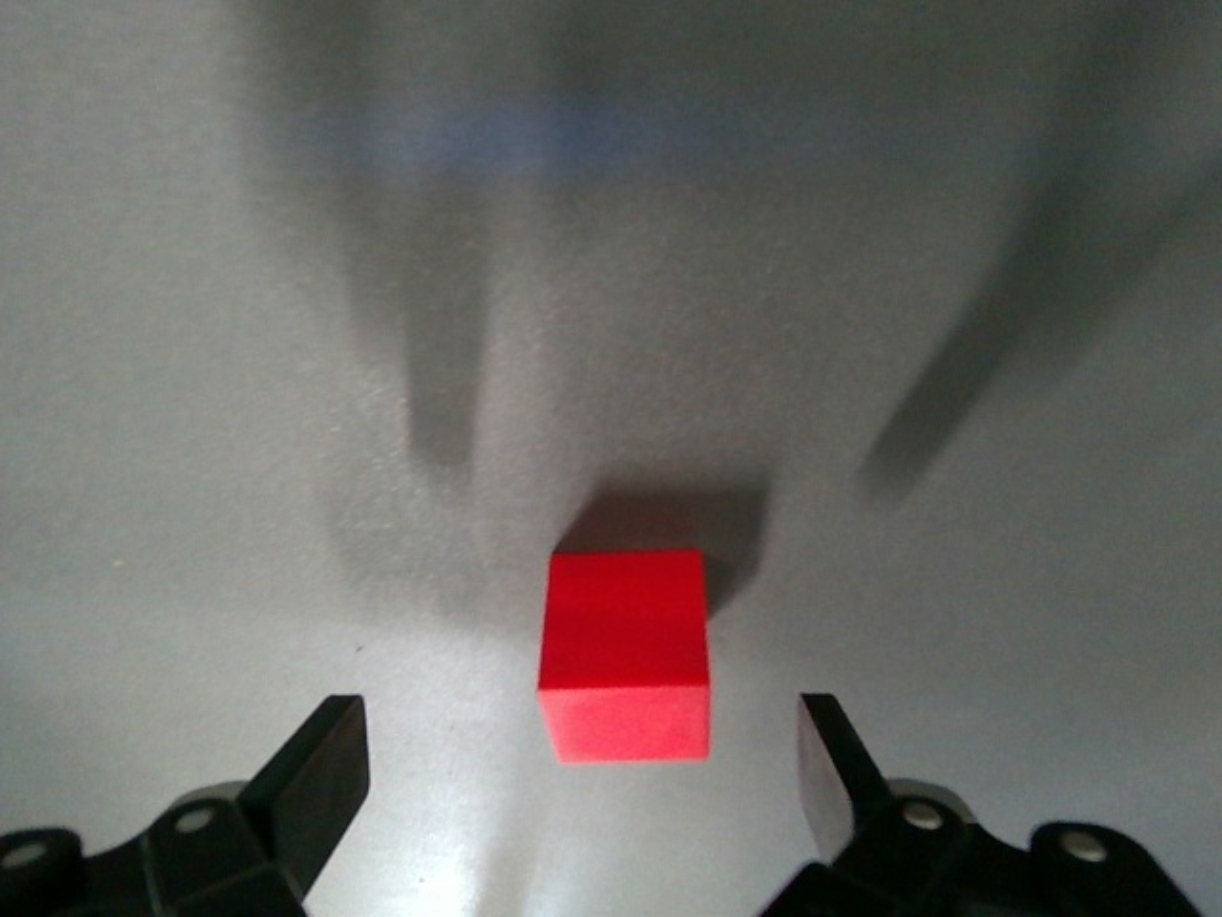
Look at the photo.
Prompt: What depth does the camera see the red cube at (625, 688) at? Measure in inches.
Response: 5.7

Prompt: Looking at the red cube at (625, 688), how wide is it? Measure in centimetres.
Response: 3.4

